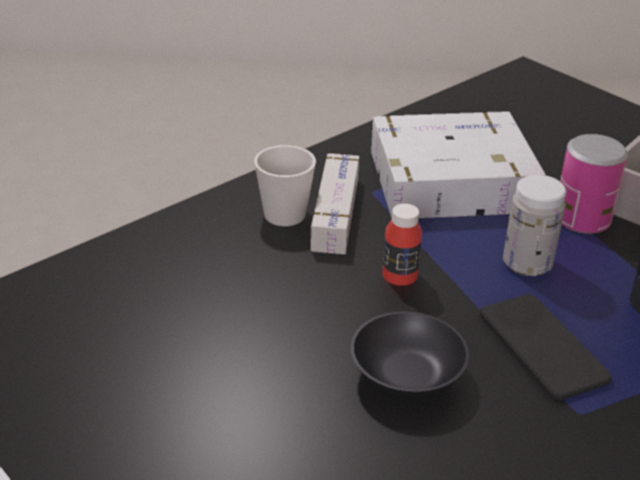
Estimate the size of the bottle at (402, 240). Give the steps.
Real size ≈ 9.9 cm
Endpoints: (399, 284), (406, 204)
Apparent size = √((406 − 399)² + (284 − 204)²) = 80 px
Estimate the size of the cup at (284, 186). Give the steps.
Real size ≈ 10.5 cm
Endpoints: (284, 145), (284, 225)
Apparent size = 225 − 145 = 80 px
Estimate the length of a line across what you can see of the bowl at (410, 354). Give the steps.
Real size ≈ 12.2 cm
Endpoints: (352, 354), (468, 354)
Apparent size = 468 − 352 = 116 px
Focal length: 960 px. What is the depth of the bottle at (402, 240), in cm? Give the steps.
Depth = focal length × real size ÷ apparent size = 960 × 9.9 ÷ 80 = 118.8 cm
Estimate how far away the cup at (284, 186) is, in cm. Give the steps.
Depth = focal length × real size ÷ apparent size = 960 × 10.5 ÷ 80 = 126.0 cm
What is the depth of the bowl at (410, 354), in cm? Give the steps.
Depth = focal length × real size ÷ apparent size = 960 × 12.2 ÷ 116 = 101.0 cm
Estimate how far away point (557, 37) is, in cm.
347.0
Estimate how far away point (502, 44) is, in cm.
350.0
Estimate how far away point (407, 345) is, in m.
1.051
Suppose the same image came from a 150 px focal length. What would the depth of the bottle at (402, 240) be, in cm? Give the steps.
Depth = focal length × real size ÷ apparent size = 150 × 9.9 ÷ 80 = 18.6 cm
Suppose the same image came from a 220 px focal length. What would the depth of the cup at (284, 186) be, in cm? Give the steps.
Depth = focal length × real size ÷ apparent size = 220 × 10.5 ÷ 80 = 28.9 cm
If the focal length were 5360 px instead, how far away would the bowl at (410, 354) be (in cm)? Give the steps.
Depth = focal length × real size ÷ apparent size = 5360 × 12.2 ÷ 116 = 563.7 cm
